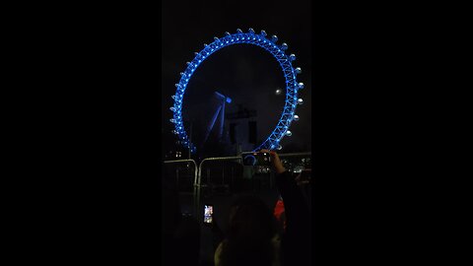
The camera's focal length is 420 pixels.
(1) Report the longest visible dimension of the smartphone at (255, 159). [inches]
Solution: 5.7 inches
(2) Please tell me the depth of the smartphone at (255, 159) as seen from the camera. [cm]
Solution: 211.6 centimetres
